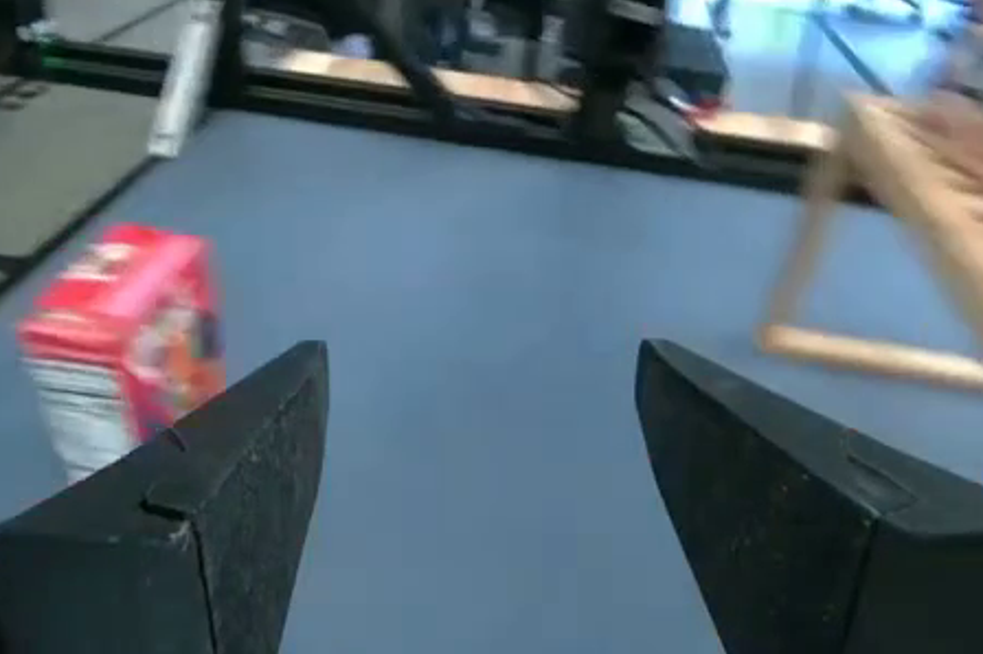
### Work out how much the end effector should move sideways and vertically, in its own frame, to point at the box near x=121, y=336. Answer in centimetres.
left: 12.6; down: 6.4

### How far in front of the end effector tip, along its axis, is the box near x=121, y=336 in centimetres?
14.0

